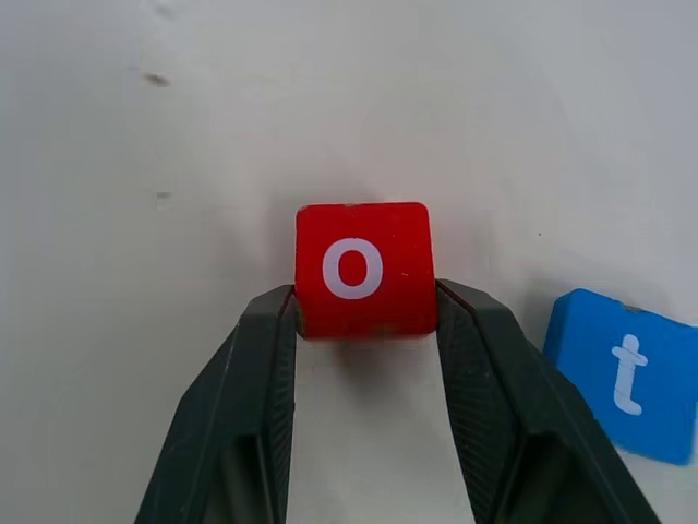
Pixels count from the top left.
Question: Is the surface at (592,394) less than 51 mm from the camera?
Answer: No

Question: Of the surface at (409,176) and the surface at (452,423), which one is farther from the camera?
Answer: The surface at (409,176)

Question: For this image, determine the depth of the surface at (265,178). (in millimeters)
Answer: 126 mm

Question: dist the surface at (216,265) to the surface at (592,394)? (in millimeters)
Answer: 101 mm

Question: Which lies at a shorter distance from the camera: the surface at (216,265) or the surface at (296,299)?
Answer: The surface at (296,299)

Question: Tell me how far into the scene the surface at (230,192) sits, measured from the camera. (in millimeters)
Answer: 124 mm

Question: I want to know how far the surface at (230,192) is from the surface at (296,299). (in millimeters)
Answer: 45 mm

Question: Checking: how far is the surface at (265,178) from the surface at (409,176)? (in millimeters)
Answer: 42 mm

